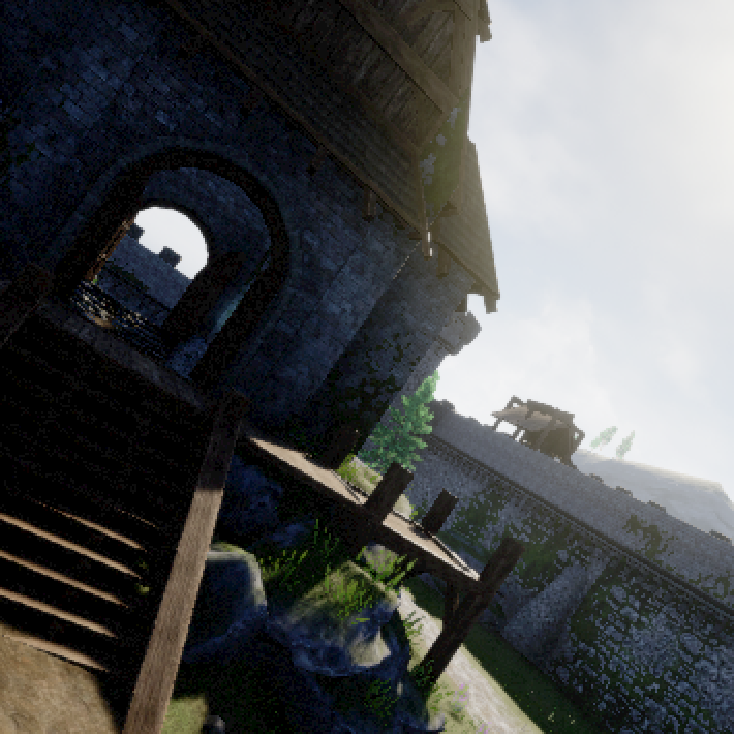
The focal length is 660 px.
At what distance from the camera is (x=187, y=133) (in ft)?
40.0

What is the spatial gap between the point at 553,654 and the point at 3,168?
103 ft

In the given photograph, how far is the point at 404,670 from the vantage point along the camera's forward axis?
37.0 ft

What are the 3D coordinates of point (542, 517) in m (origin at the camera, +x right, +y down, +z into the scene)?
(10.98, 9.36, 38.96)

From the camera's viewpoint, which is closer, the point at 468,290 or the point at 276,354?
the point at 276,354

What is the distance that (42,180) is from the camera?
1159cm

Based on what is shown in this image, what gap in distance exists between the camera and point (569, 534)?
1427 inches

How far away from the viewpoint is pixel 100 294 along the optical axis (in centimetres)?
2274

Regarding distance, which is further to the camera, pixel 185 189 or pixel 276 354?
pixel 185 189

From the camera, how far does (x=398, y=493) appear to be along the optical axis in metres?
11.3

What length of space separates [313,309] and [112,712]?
8.37 meters

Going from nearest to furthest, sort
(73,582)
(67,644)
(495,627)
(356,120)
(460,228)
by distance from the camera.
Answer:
(67,644)
(73,582)
(356,120)
(460,228)
(495,627)

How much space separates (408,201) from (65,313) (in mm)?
6190

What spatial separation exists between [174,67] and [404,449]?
3432cm

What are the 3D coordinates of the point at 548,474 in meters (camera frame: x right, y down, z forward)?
(11.69, 6.88, 40.31)

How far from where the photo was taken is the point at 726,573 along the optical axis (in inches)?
1049

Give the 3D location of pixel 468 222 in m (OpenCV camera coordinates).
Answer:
(2.72, -3.62, 17.38)

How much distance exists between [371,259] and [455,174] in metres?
2.44

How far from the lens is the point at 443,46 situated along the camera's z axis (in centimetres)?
1337

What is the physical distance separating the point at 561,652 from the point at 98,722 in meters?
31.1

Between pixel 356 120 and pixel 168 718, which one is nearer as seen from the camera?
pixel 168 718

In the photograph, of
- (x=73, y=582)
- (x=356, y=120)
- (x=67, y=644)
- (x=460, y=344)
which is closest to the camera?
(x=67, y=644)

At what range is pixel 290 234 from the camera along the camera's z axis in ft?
41.6
